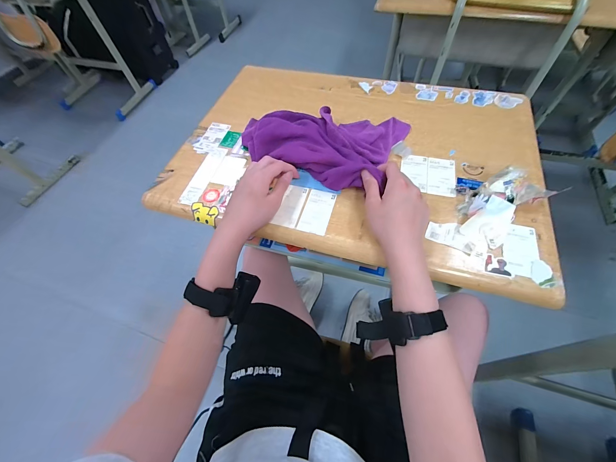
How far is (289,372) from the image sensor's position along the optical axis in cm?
44.9

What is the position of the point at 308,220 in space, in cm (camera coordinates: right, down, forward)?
(0.1, -1.6, 37.8)

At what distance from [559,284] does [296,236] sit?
12.65 inches

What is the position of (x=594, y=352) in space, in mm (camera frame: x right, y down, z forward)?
(509, 214, 479)

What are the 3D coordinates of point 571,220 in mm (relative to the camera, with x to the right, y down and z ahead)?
(1384, -59, 1417)

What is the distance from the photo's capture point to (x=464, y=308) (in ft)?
1.930

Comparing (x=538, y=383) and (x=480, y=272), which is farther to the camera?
(x=538, y=383)

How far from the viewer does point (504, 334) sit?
1366 millimetres

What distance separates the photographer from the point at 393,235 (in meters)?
0.311

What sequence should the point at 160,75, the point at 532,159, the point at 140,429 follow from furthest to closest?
the point at 160,75 > the point at 532,159 > the point at 140,429

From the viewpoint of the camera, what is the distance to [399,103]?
51.4 cm

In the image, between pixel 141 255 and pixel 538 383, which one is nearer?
pixel 538 383

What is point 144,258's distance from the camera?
1676 mm

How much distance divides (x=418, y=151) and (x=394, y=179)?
0.485ft

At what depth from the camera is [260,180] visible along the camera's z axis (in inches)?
14.00

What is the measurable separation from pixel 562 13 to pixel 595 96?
1685mm

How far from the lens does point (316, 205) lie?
39.1 centimetres

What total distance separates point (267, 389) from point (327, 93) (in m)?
0.551

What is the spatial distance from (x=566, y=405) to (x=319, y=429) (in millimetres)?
1045

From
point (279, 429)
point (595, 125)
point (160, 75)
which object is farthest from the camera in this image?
point (160, 75)

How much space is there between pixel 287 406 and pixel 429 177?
404mm

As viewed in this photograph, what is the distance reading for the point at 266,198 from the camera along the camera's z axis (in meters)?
0.356

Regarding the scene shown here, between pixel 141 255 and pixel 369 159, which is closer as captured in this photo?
pixel 369 159
